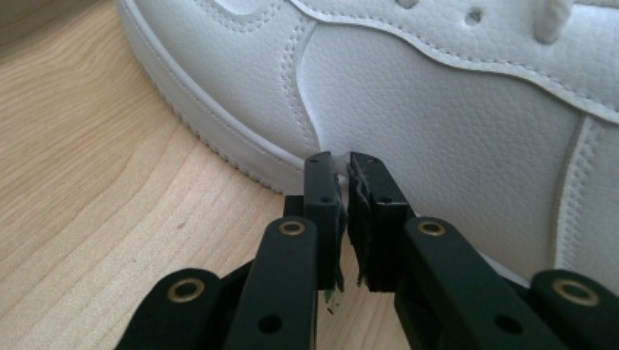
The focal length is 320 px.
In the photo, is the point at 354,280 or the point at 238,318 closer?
the point at 238,318

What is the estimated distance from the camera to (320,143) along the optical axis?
91mm

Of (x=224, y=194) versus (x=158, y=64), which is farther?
(x=224, y=194)

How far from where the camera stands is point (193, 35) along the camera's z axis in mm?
91

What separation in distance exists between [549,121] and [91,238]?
14.6cm

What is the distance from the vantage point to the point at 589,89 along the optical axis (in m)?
0.069

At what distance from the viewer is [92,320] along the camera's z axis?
0.105 m

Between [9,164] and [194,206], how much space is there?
69mm

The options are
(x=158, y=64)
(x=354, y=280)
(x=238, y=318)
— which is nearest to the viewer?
(x=238, y=318)

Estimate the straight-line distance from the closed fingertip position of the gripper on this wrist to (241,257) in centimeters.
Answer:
4.8

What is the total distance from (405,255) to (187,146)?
0.336ft

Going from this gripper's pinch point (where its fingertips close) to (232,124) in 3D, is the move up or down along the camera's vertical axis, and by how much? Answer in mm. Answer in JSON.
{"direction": "up", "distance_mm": 18}

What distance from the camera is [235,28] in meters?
0.086

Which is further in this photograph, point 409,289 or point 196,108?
point 196,108

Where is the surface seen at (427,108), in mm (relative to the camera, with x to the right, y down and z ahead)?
(28, -16, 76)

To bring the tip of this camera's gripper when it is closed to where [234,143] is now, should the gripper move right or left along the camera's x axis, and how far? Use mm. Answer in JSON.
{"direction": "left", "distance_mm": 35}

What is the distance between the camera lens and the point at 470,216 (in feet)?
0.274

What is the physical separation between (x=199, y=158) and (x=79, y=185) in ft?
0.147

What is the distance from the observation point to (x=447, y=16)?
0.068m

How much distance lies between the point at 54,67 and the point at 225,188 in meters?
0.090

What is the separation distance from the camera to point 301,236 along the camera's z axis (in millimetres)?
68

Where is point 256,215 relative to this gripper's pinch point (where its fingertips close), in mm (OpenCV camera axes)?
(-32, 14, 19)

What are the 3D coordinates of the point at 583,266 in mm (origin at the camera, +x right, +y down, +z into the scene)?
(66, 22, 75)

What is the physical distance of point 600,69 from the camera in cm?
6.8

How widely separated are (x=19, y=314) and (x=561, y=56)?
0.554ft

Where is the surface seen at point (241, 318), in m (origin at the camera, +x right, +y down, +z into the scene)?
(-0.011, 0.023, 0.050)

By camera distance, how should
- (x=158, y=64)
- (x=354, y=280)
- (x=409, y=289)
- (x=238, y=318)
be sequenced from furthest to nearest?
(x=354, y=280) → (x=158, y=64) → (x=409, y=289) → (x=238, y=318)
